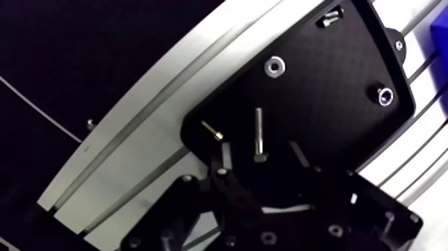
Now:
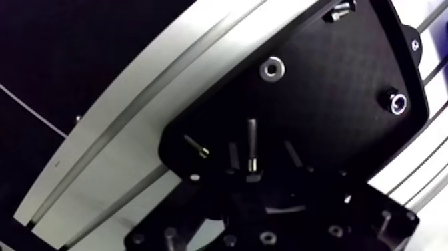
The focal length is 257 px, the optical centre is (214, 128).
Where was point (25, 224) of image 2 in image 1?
[47, 210]
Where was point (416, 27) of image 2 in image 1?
[400, 30]
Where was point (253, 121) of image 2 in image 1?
[259, 109]
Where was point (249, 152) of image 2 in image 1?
[255, 136]
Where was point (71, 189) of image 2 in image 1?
[96, 173]
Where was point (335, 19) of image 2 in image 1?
[326, 24]
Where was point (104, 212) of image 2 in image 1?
[125, 195]
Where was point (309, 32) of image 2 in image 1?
[304, 36]
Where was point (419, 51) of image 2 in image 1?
[403, 50]
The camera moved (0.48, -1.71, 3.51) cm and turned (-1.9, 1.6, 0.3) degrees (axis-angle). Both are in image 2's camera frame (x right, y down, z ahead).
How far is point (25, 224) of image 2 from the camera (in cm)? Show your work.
Match in image 1: (47, 210)
Lens distortion: too large to triangulate
Depth by eye ~ 22.7 cm
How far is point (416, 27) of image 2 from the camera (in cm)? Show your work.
Match in image 1: (400, 30)
Lens distortion: too large to triangulate
Depth by eye ~ 15.5 cm
